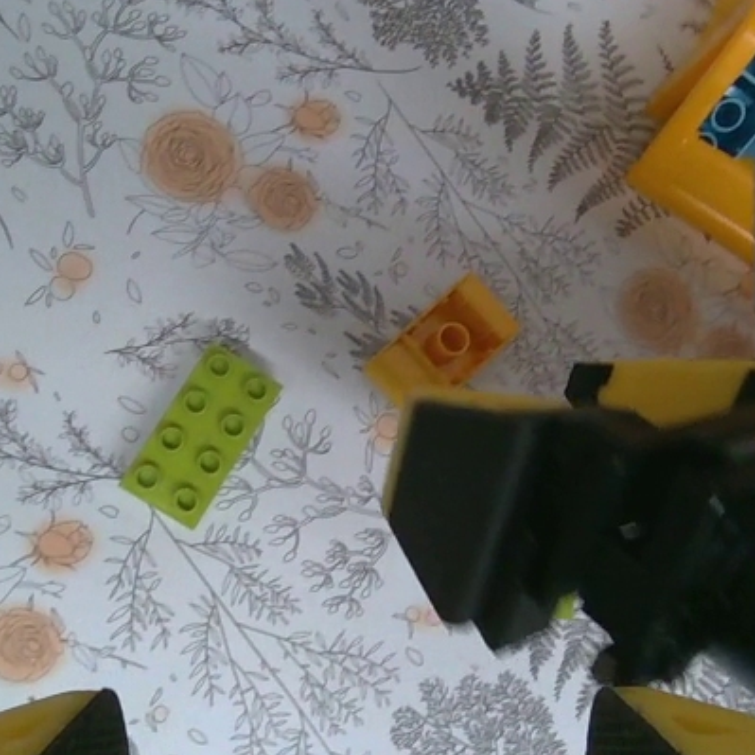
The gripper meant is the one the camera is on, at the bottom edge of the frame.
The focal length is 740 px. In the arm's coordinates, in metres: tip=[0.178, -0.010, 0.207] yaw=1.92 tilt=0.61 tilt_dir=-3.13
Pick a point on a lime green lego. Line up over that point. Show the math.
Lime green lego: pixel (212, 419)
Spot straight below the gripper: (239, 602)
Offset right in the picture ≈ -0.011 m
Offset up in the picture ≈ 0.069 m
Picture right, in the arm's axes = (cos(yaw), sin(yaw)) = (cos(1.92), sin(1.92)) = (-0.342, 0.940)
Picture up, in the arm's axes = (-sin(yaw), cos(yaw)) = (-0.940, -0.342)
Move = offset right × picture right + offset up × picture up = -0.011 × (-0.342, 0.940) + 0.069 × (-0.940, -0.342) = (-0.061, -0.034) m
Goal = tip + move = (0.178, -0.010) + (-0.061, -0.034) = (0.117, -0.044) m
Length of the move = √((-0.061)² + (-0.034)²) = 0.070 m
Lined up already (within 0.02 m)? 0.070 ≥ 0.02, so no
